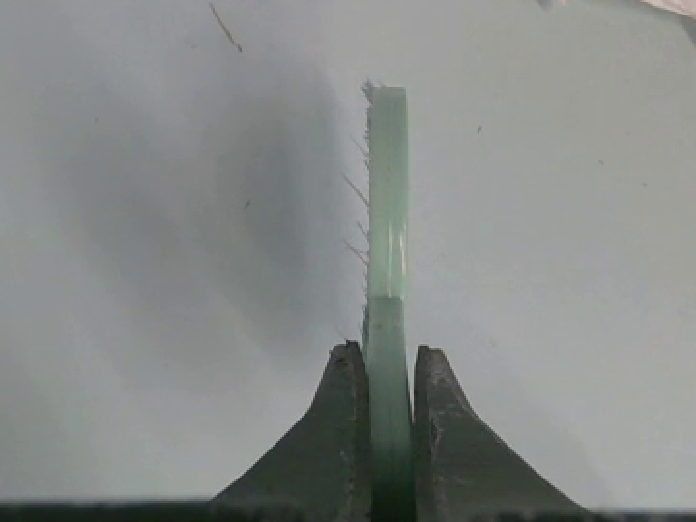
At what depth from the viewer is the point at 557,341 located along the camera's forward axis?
1.144 feet

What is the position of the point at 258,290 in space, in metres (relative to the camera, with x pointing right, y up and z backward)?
(-0.043, -0.014, -0.371)

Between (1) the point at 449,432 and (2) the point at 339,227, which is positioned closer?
(1) the point at 449,432

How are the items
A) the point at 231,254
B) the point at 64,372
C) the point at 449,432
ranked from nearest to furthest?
the point at 449,432 → the point at 231,254 → the point at 64,372

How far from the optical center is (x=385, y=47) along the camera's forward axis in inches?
13.26

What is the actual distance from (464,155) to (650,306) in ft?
0.361

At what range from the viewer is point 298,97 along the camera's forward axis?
34.9 centimetres

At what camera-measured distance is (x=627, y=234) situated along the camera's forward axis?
333 millimetres

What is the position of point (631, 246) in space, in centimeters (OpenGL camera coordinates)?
(12.9, 0.7, -33.4)

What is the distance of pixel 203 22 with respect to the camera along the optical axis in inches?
13.79

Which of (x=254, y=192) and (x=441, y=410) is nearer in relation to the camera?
(x=441, y=410)

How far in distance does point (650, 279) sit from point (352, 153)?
148mm

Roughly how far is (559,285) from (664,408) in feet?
0.256

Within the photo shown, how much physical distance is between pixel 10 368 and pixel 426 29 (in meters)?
0.272

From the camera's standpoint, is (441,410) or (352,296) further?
(352,296)

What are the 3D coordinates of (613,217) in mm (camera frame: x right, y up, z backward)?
(120, 20, -333)

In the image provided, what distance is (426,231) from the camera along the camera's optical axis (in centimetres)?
35.0

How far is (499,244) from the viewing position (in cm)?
34.5

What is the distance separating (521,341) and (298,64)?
0.539ft

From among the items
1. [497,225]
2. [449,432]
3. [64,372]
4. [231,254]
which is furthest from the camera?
[64,372]

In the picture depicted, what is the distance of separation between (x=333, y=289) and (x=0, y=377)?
185 millimetres

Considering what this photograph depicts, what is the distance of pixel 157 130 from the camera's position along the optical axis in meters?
0.364

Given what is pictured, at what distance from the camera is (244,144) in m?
0.358
